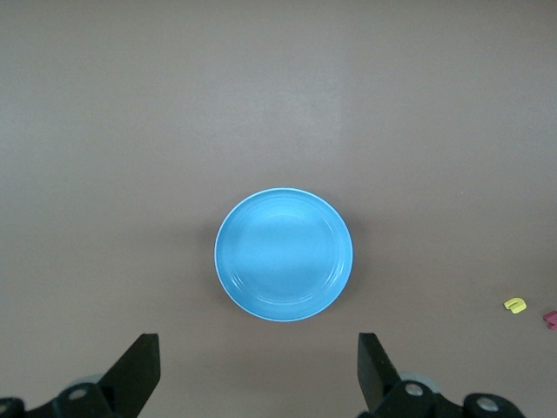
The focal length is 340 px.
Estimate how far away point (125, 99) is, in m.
0.47
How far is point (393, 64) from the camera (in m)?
0.47
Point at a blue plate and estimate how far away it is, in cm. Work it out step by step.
Location: (283, 246)
Edge pixels: (215, 254), (352, 254)
Span in the image = 352 - 215 = 137 px
Actual span: about 19.6 cm
Depth = focal length * actual span / span in the image = 340 * 19.6 / 137 = 48.6 cm
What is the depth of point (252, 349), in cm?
53.1
